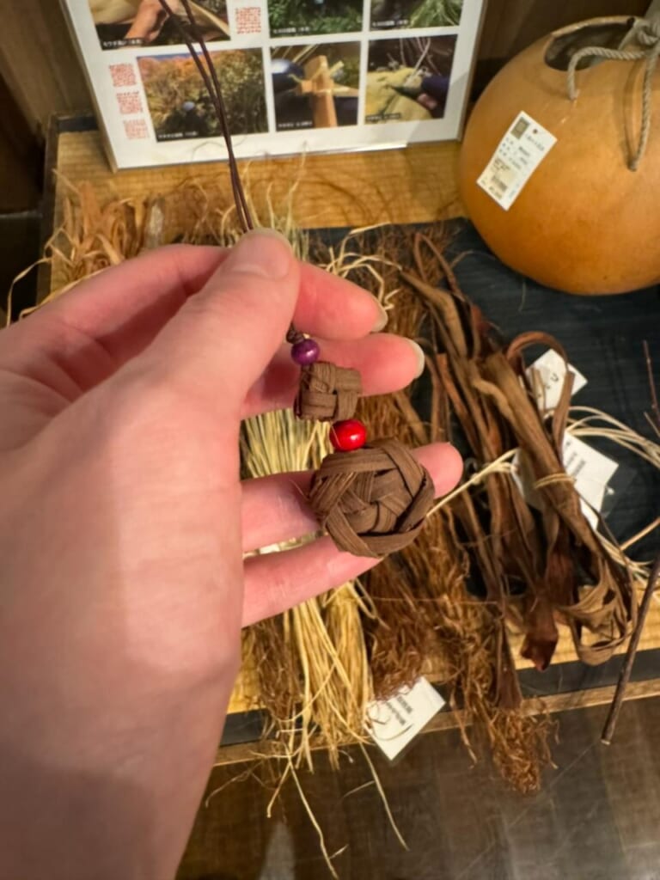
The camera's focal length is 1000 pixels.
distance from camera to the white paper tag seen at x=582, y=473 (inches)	24
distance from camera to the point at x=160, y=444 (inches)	16
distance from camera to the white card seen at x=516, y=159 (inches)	24
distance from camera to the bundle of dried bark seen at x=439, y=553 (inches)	23
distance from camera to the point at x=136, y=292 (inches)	19
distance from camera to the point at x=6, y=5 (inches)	26
